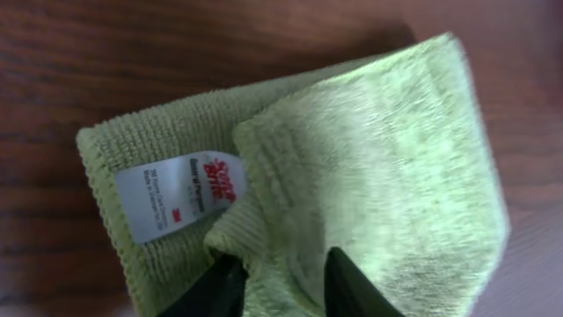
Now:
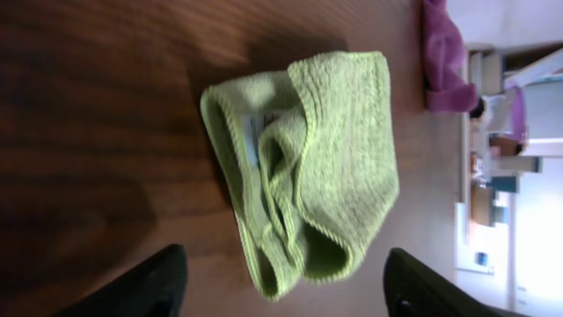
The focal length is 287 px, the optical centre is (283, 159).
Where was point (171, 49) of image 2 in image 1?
[57, 81]
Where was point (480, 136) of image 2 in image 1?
out of view
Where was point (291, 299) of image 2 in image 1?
out of view
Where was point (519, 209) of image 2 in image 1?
out of view
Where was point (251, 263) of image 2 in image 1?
out of view
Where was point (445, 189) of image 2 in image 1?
out of view
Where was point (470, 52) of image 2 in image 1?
out of view
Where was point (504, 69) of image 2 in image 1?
out of view
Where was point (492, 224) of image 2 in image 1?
out of view
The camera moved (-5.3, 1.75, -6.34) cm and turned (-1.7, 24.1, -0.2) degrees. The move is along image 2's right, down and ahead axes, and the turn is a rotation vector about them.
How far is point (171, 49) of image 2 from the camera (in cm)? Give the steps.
Same point in image 1: (57, 81)
Lens distortion: small
Corrected for the turn = (57, 81) rotated by (1.7, -24.1, 0.2) degrees = (-270, 12)
Disparity in x = -270 − 171 = -441 px
Pixels from centre = -270 − 283 = -553 px
Depth = (focal length × move right − pixels from centre × move ahead) / disparity = (287 × (-5.3) − (-553) × (-6.34)) / (-441) = (-1521.1 − 3506.02) / (-441) = -5027.12 / (-441) = 11.4 cm
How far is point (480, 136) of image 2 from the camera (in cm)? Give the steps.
Same point in image 1: out of view, so can't triangulate
Estimated depth ≈ 126.4 cm
